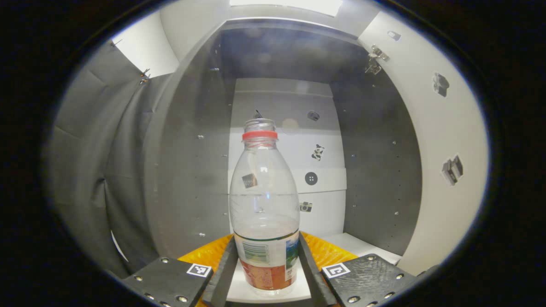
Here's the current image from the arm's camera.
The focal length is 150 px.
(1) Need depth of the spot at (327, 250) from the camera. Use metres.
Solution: 0.090 m.
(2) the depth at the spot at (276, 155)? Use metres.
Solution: 0.121 m.
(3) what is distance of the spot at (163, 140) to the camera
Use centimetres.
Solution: 11.3 cm.
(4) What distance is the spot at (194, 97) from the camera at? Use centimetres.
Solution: 17.5 cm.
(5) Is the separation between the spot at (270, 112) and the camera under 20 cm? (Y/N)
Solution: N.
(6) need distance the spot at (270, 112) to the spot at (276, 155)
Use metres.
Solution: 0.382 m.
